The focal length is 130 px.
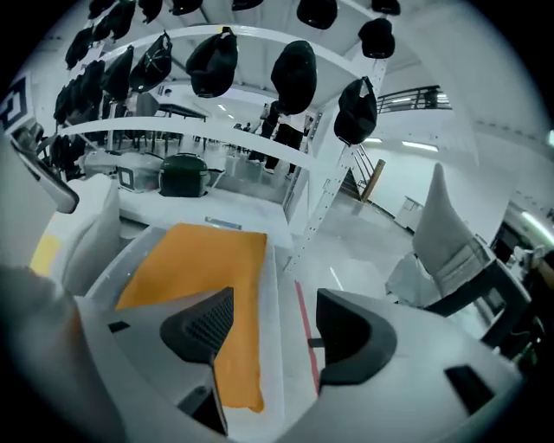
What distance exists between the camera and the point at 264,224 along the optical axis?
0.778 meters

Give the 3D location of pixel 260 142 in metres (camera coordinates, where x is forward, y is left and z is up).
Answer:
(0.392, 0.047, 0.274)

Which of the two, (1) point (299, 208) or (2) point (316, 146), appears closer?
(2) point (316, 146)

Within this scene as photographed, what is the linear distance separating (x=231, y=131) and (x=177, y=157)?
537mm

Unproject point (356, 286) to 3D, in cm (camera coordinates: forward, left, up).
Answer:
(79.7, -58.2, -44.6)

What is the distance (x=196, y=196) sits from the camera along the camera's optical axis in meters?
0.782

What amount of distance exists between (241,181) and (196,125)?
0.709 m

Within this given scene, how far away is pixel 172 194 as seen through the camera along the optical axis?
69.2 centimetres

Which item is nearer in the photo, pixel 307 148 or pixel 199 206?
pixel 199 206

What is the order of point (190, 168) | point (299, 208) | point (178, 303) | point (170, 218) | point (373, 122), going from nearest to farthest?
point (178, 303)
point (373, 122)
point (170, 218)
point (190, 168)
point (299, 208)

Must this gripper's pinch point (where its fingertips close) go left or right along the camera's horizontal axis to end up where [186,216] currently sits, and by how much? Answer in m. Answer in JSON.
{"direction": "left", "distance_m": 0.451}

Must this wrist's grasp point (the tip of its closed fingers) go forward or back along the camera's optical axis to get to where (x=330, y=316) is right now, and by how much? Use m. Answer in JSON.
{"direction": "back", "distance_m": 0.036}

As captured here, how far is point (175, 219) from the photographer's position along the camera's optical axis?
0.556 metres

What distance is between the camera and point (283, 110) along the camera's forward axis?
33.4 cm

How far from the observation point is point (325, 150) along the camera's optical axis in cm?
77.8

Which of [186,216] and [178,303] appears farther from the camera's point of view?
[186,216]

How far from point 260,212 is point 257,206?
9.2 cm

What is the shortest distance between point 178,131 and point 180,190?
18.40 inches

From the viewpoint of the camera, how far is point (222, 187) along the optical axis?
1044 mm

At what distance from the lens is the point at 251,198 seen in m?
1.054

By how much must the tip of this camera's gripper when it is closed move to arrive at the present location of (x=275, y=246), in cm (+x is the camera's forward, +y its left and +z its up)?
(53.5, -1.0, -5.4)

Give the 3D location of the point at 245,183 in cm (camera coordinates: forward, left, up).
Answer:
(105.7, 24.8, 34.3)

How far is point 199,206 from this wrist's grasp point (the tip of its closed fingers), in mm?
773

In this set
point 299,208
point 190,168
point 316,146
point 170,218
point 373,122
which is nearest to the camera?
point 373,122

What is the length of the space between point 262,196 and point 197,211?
0.578 m

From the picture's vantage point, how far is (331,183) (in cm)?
47.6

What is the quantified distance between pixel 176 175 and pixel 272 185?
28.70 inches
